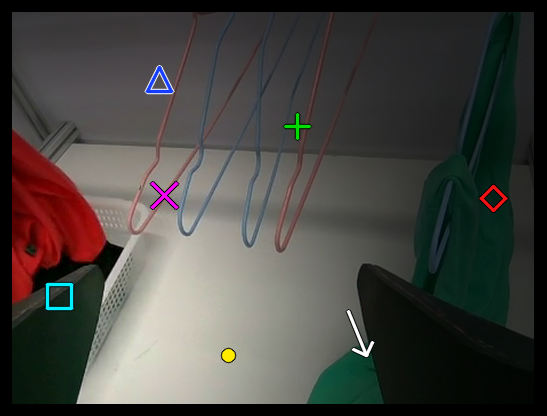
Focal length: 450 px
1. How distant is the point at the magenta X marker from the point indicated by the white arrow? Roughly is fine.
20in
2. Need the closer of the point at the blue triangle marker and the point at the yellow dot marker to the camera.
the point at the yellow dot marker
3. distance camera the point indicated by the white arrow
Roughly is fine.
22in
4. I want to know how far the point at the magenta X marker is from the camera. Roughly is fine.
34in
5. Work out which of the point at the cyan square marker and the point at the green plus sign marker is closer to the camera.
the point at the cyan square marker
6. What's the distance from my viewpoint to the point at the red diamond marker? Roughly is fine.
21in
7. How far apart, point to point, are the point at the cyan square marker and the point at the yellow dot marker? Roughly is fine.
22in
